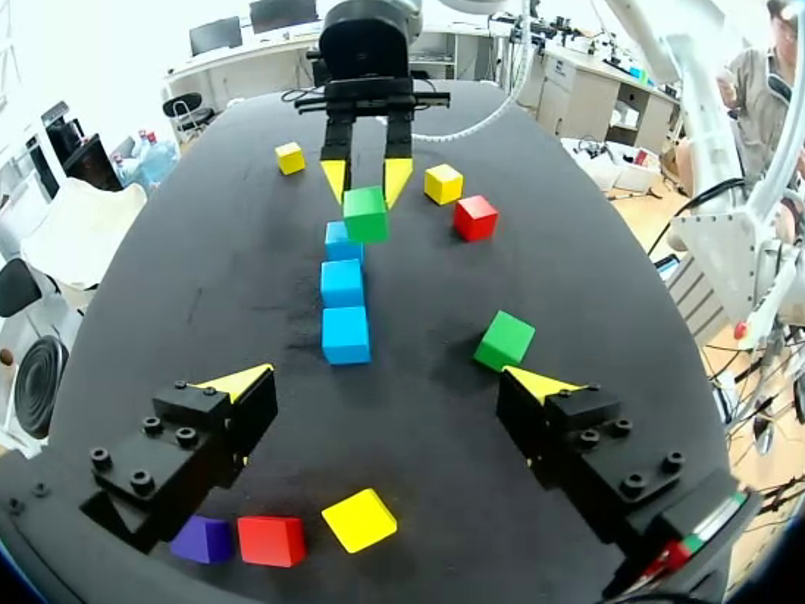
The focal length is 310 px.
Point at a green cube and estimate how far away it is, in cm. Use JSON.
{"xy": [507, 340], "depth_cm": 19.5}
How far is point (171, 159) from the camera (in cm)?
155.8
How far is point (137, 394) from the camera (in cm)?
18.6
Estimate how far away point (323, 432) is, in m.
0.182
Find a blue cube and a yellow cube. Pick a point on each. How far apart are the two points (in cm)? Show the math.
Blue cube: pixel (344, 324), depth: about 20.9 cm
Yellow cube: pixel (441, 181), depth: about 31.5 cm
Offset across the image: about 15.3 cm
Depth offset = 31.5 - 20.9 = 10.6 cm
Total distance = sqrt(offset across the image^2 + depth offset^2) = sqrt(15.3^2 + 10.6^2) = 18.6 cm
